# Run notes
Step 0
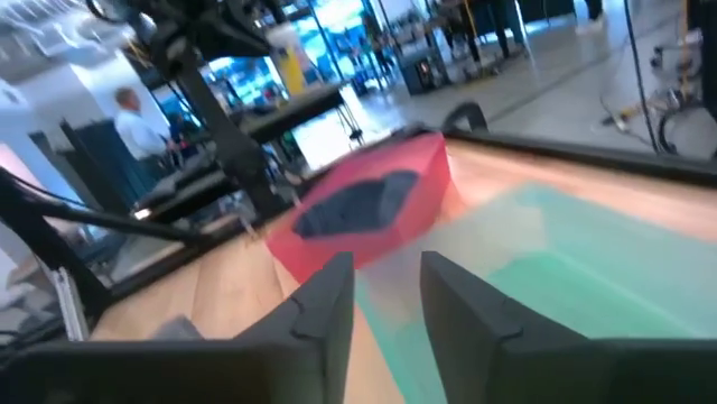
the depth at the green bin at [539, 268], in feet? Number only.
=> 1.1
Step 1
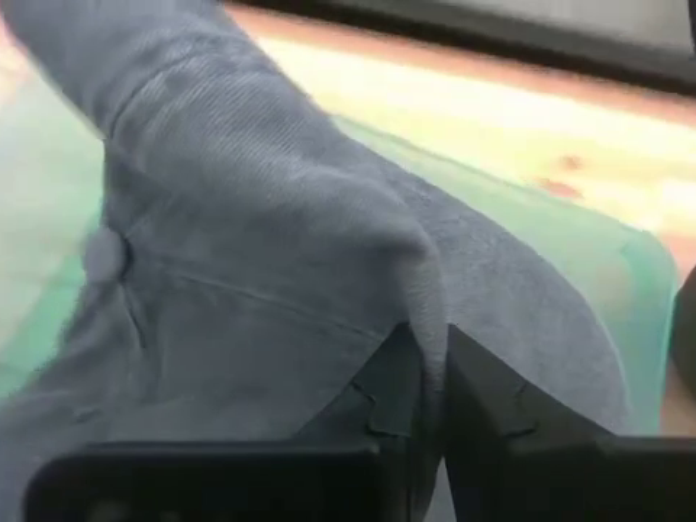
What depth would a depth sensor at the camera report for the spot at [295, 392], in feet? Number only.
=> 0.5
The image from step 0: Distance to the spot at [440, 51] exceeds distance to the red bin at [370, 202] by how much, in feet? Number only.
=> 13.1
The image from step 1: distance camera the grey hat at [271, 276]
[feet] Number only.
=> 0.5
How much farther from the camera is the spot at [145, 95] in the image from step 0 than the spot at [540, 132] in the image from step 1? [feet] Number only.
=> 11.7
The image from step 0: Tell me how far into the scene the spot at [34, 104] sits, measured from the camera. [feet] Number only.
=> 13.1
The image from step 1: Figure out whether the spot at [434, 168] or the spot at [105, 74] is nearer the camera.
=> spot at [105, 74]
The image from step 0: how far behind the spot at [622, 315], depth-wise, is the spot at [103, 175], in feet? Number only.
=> 11.3
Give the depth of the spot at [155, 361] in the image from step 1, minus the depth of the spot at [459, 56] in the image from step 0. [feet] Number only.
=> -14.1
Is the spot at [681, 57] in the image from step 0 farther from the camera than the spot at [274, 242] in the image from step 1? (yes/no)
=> yes
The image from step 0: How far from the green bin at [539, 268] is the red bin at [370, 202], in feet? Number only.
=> 0.6
